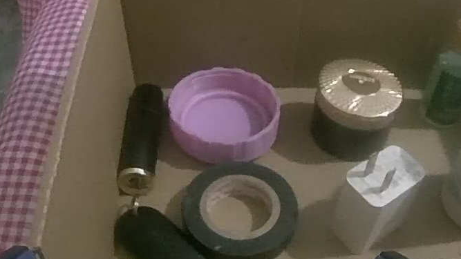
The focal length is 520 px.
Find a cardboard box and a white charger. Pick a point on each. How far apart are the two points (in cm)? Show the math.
Cardboard box: at (166, 15), depth ≈ 32.7 cm
White charger: at (377, 193), depth ≈ 25.0 cm
Gap in the image plane ≈ 15.4 cm
Depth gap = 32.7 − 25.0 = 7.7 cm
Straight-line distance = √(gap in the image plane² + depth gap²) = √(15.4² + 7.7²) = 17.2 cm
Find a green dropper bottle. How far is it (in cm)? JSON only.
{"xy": [454, 72], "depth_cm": 31.4}
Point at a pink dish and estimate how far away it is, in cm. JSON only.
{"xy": [224, 112], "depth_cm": 34.1}
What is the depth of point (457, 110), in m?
0.335
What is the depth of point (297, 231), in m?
0.291
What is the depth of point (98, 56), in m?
0.255
